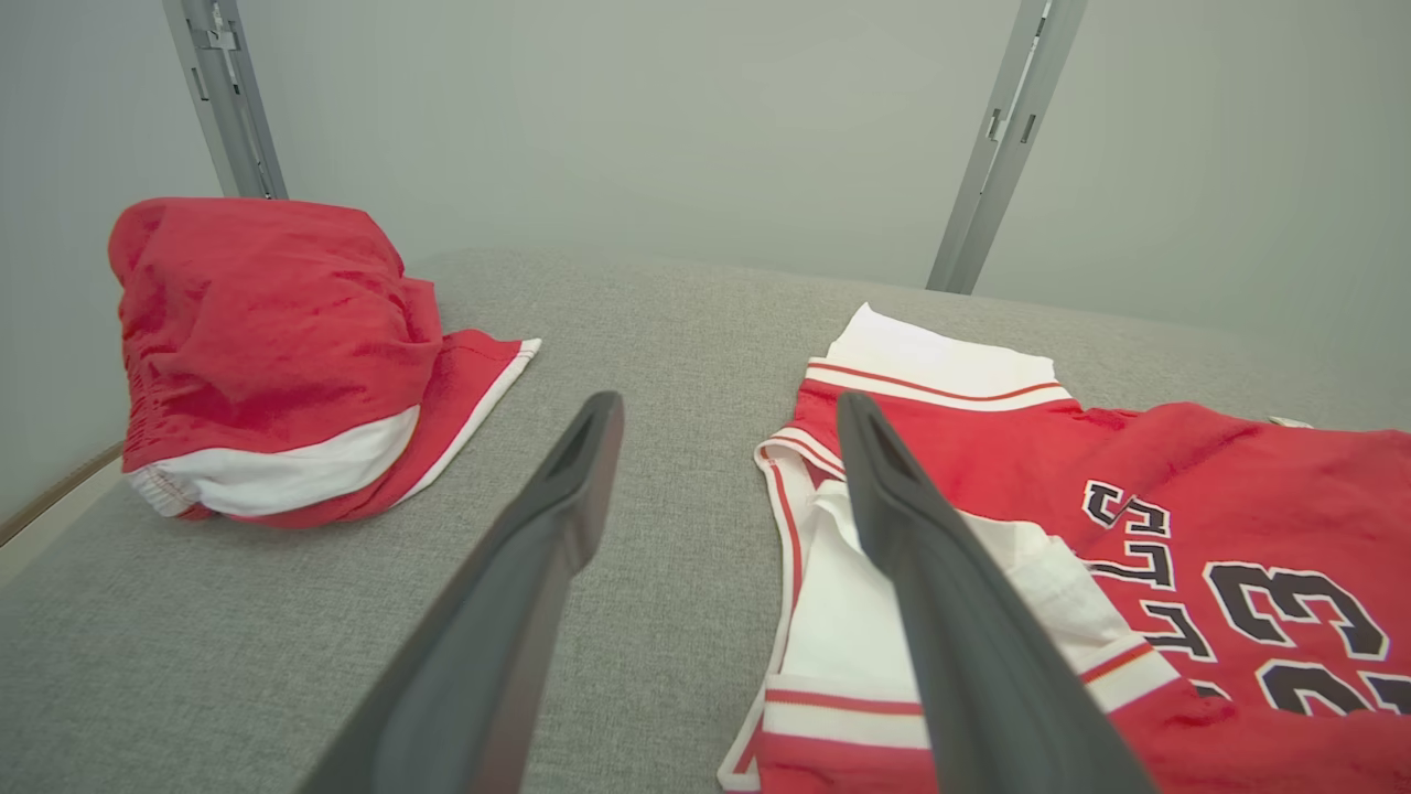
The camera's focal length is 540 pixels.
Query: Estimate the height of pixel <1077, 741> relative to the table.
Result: 15.3 cm.
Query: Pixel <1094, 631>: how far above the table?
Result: 2.1 cm.
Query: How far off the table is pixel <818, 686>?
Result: 2.5 cm.
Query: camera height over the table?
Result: 20.9 cm.
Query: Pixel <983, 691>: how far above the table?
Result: 14.9 cm.
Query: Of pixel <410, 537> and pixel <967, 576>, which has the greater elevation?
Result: Pixel <967, 576>.
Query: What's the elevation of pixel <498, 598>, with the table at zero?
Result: 14.4 cm.
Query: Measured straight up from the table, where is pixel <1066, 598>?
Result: 3.0 cm.
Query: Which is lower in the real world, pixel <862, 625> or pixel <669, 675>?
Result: Pixel <669, 675>.
